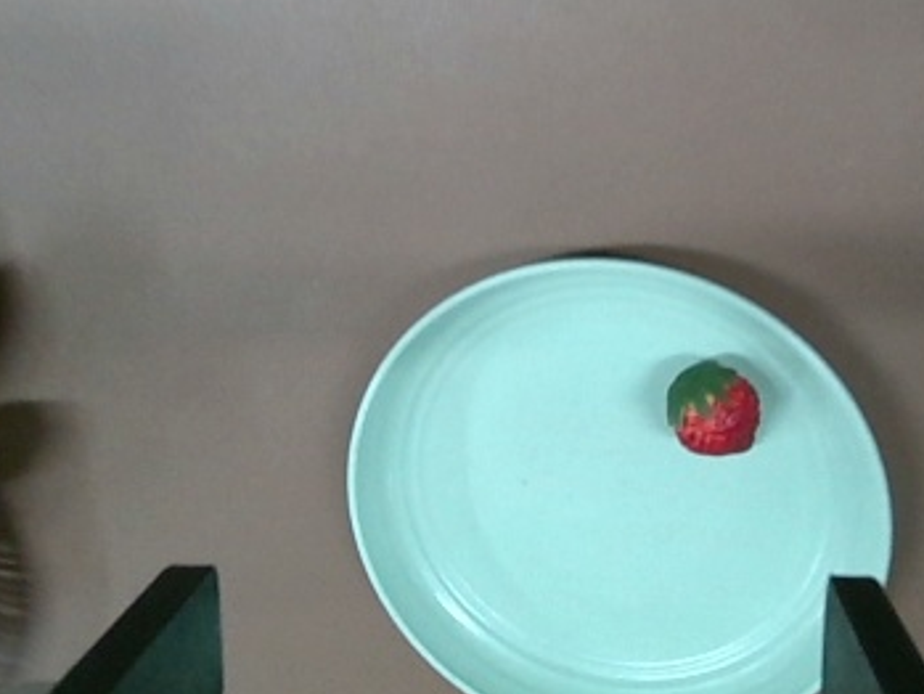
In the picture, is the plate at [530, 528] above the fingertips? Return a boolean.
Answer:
true
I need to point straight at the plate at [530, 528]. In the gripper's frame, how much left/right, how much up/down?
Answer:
left by 0.5in, then down by 2.8in
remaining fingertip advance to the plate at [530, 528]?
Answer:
9.2in
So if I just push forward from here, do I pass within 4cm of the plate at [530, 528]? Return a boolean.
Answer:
false
